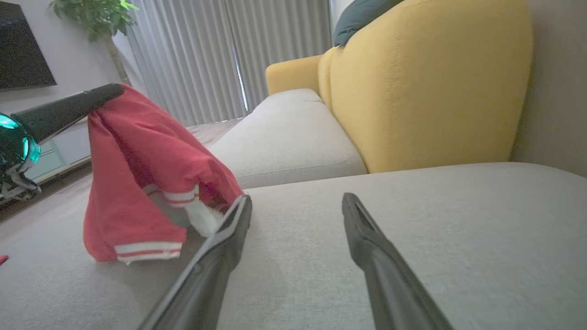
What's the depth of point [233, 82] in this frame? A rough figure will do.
Approximately 11 ft.

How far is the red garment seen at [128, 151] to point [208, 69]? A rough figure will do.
~12 ft

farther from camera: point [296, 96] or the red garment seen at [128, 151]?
That would be point [296, 96].

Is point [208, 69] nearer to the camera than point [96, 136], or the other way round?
Point [96, 136] is closer.

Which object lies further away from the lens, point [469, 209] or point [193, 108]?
The more distant is point [193, 108].

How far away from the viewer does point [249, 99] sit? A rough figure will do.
Estimated at 12 ft.

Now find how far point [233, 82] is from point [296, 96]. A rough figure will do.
~7 ft

